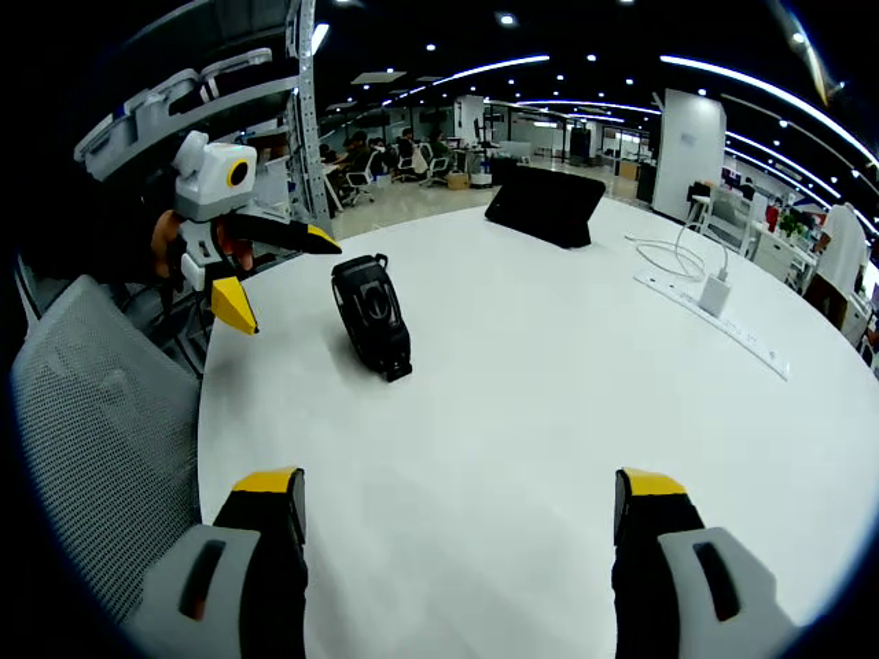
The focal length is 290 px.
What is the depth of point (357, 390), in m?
0.24
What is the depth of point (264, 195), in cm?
88.1
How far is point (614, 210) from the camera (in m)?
0.72
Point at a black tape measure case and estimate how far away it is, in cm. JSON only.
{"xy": [364, 294], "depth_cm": 22.0}
